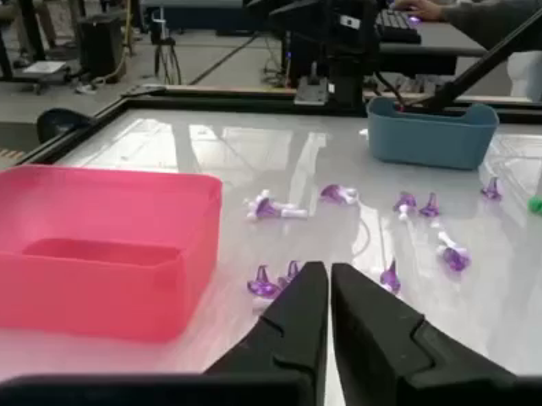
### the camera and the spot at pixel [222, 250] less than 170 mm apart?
No.

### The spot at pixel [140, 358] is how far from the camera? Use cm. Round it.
28 cm.

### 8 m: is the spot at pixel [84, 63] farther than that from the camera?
No.

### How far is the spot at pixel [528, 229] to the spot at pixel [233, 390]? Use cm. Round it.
45 cm.

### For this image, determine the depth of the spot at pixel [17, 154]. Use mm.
2825 mm.

